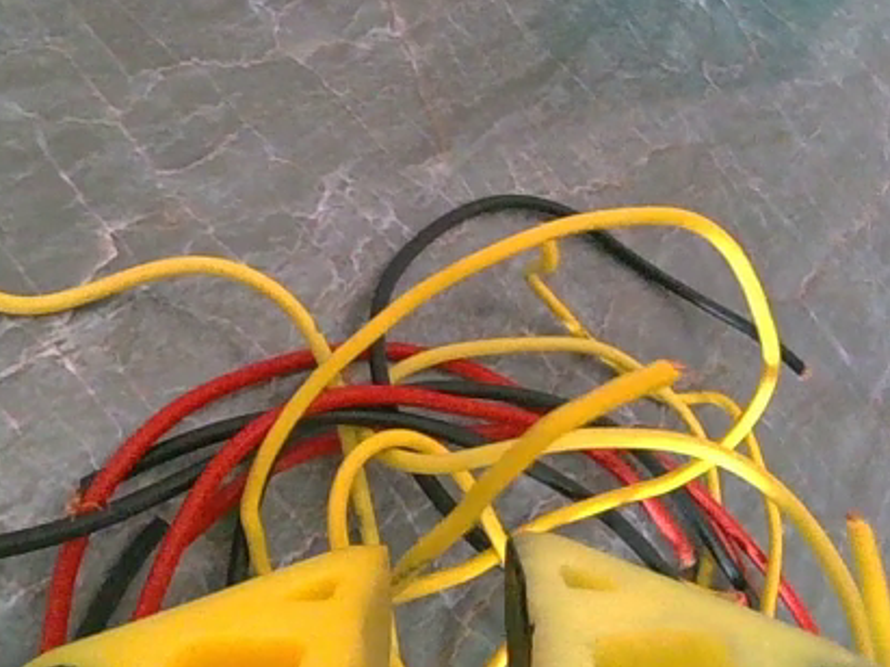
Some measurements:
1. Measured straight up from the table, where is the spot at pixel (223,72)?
About 0.0 in.
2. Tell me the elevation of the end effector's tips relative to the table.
About 2.4 in.
